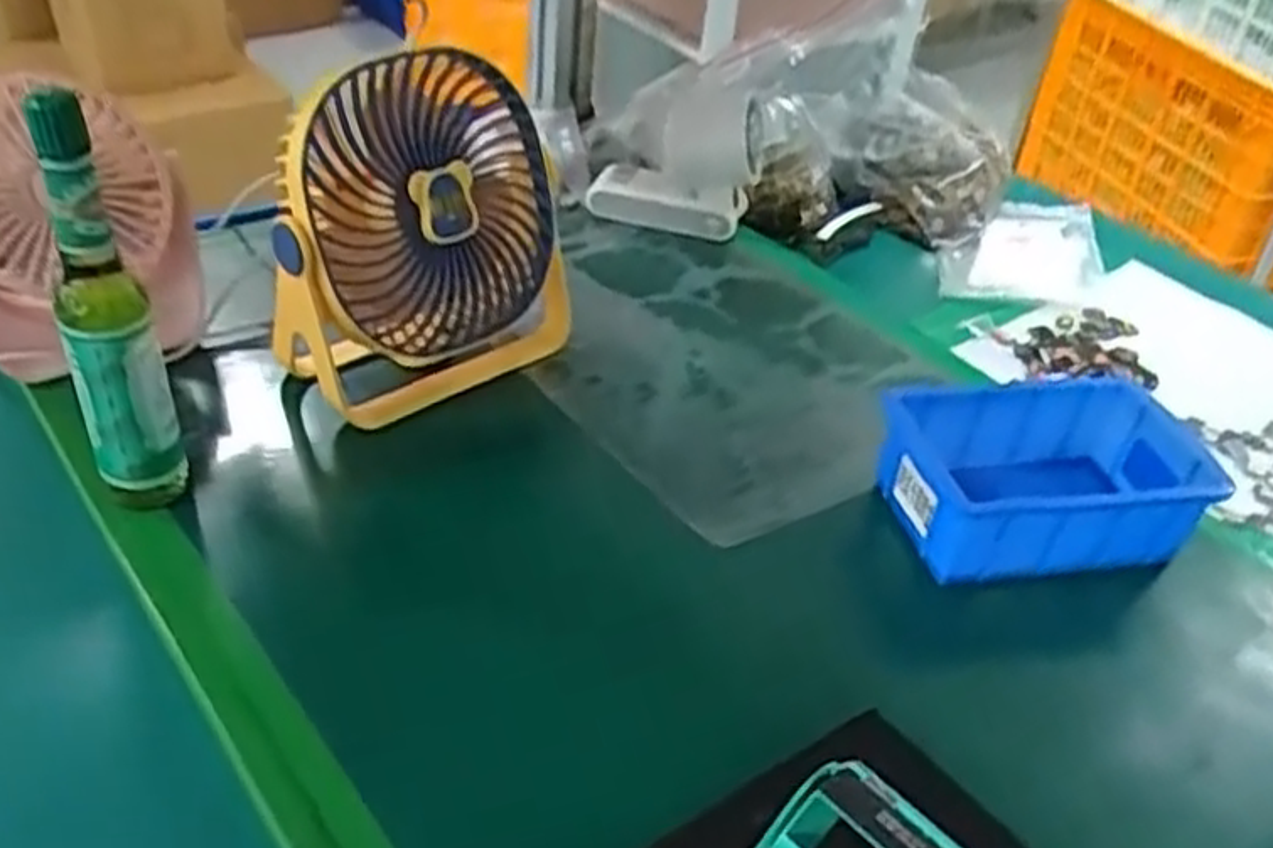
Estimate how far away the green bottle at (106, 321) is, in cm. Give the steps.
Opposite edges: (40, 87), (156, 503)
Actual size ≈ 18.6 cm
Apparent size = sqrt((156 - 40)^2 + (503 - 87)^2) = 432 px
Focal length ≈ 1090 px
Distance from the camera = focal length * actual size / apparent size = 1090 * 18.6 / 432 = 46.9 cm
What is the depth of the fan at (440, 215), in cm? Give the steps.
Opposite edges: (399, 50), (399, 421)
Actual size ≈ 20.2 cm
Apparent size = 421 - 50 = 371 px
Distance from the camera = focal length * actual size / apparent size = 1090 * 20.2 / 371 = 59.3 cm
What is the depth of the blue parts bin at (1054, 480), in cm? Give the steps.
Opposite edges: (882, 496), (1229, 476)
Actual size ≈ 17.6 cm
Apparent size = sqrt((1229 - 882)^2 + (496 - 476)^2) = 348 px
Distance from the camera = focal length * actual size / apparent size = 1090 * 17.6 / 348 = 55.1 cm
